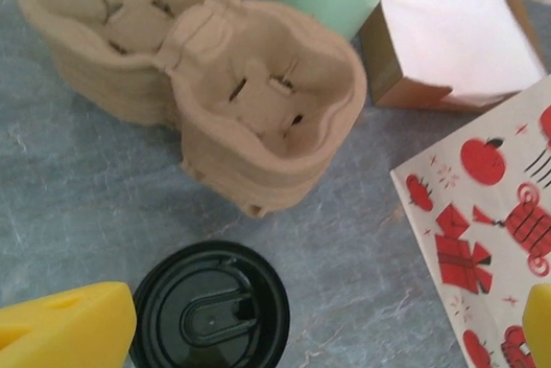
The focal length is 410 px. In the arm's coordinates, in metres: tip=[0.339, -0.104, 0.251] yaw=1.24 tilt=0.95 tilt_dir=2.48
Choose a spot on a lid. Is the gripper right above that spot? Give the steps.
Lid: pixel (210, 317)
Spot straight below the gripper: (207, 323)
Offset right in the picture ≈ 0.002 m
Offset up in the picture ≈ 0.004 m
Picture right, in the arm's axes = (cos(yaw), sin(yaw)) = (cos(1.24), sin(1.24)) = (0.325, 0.946)
Picture up, in the arm's axes = (-sin(yaw), cos(yaw)) = (-0.946, 0.325)
Move = offset right · picture right + offset up · picture up = 0.002 · (0.325, 0.946) + 0.004 · (-0.946, 0.325) = (-0.003, 0.003) m
Goal = tip + move = (0.339, -0.104) + (-0.003, 0.003) = (0.336, -0.101) m
Distance to move = √((-0.003)² + 0.003²) = 0.004 m
Lined up (within 0.02 m)? 0.004 < 0.02, so yes
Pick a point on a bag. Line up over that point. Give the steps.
Bag: pixel (516, 202)
Spot straight below the gripper: (207, 323)
Offset right in the picture ≈ 0.195 m
Offset up in the picture ≈ 0.080 m
Picture right, in the arm's axes = (cos(yaw), sin(yaw)) = (cos(1.24), sin(1.24)) = (0.325, 0.946)
Picture up, in the arm's axes = (-sin(yaw), cos(yaw)) = (-0.946, 0.325)
Move = offset right · picture right + offset up · picture up = 0.195 · (0.325, 0.946) + 0.080 · (-0.946, 0.325) = (-0.012, 0.210) m
Goal = tip + move = (0.339, -0.104) + (-0.012, 0.210) = (0.327, 0.106) m
Distance to move = √((-0.012)² + 0.210²) = 0.210 m
Already lined up (within 0.02 m)? 0.210 ≥ 0.02, so no
